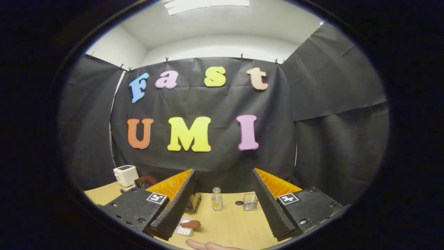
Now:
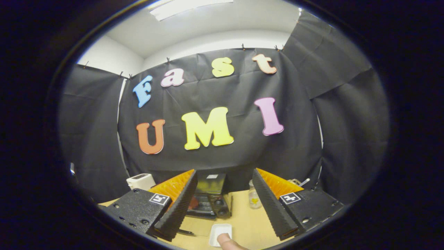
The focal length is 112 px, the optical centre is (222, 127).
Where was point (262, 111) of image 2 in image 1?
[241, 127]
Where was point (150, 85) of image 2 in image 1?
[145, 82]
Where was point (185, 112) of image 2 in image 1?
[172, 115]
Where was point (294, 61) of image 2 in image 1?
[289, 79]
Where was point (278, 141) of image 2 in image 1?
[251, 156]
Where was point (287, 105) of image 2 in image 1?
[269, 123]
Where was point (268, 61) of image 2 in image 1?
[262, 76]
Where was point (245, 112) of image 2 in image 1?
[226, 125]
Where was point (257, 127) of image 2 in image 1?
[234, 140]
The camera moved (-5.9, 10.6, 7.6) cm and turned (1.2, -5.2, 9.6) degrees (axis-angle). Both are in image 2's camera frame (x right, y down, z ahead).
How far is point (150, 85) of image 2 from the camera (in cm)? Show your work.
Same point in image 1: (145, 82)
Lens distortion: too large to triangulate
Estimated depth ~ 83.6 cm
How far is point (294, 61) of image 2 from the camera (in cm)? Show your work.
Same point in image 1: (289, 79)
Lens distortion: too large to triangulate
Estimated depth ~ 72.2 cm
